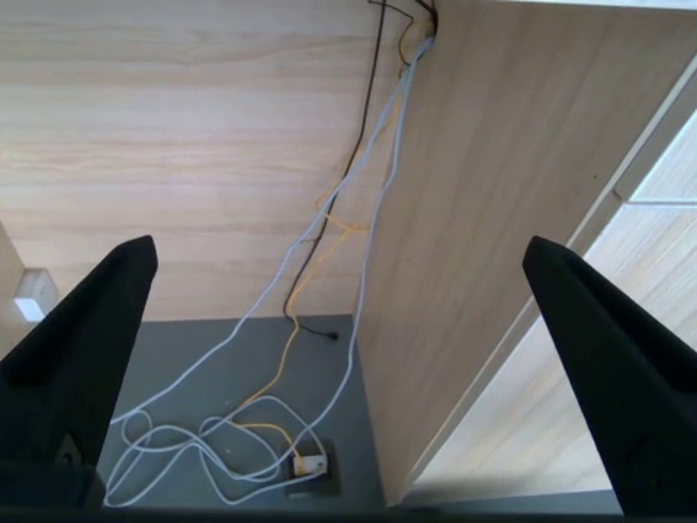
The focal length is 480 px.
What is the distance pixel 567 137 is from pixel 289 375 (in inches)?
31.16

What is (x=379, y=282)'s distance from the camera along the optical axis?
95.6 cm

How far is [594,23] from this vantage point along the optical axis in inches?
15.74

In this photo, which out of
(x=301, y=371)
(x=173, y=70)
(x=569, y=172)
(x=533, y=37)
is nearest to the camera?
(x=569, y=172)

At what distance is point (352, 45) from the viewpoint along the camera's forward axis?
728 mm

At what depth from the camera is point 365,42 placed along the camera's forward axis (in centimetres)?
72.7

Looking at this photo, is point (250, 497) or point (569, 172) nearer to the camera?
point (569, 172)

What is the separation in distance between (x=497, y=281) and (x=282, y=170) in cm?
46.4

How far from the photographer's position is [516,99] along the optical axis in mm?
503

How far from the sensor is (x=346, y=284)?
1.101m

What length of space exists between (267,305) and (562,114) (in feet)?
2.678

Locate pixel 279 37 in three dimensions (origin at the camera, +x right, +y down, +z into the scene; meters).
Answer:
(-0.098, -0.318, 0.705)

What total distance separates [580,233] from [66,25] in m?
0.681

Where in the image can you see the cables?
[221,435]

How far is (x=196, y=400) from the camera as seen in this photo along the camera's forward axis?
1007mm

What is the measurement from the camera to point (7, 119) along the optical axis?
0.723m

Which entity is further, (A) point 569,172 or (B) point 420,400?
(B) point 420,400

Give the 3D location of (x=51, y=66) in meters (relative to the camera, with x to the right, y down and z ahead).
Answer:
(-0.423, -0.278, 0.680)
